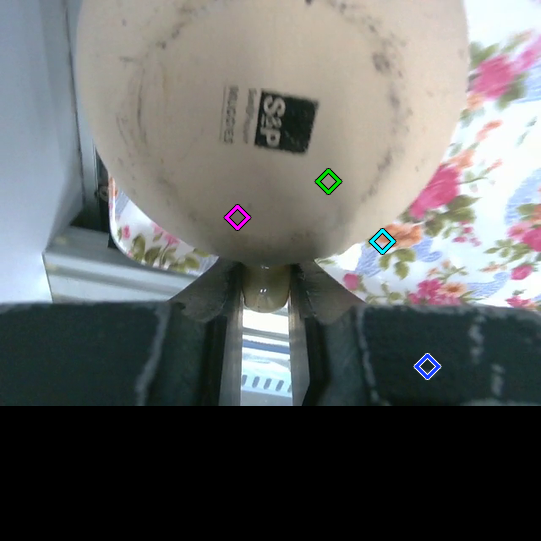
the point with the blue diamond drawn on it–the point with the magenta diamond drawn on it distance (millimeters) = 54
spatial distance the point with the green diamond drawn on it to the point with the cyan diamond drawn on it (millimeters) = 135
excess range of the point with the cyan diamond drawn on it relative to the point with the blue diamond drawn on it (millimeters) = 164
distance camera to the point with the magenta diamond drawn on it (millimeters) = 77
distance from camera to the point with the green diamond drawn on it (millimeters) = 73
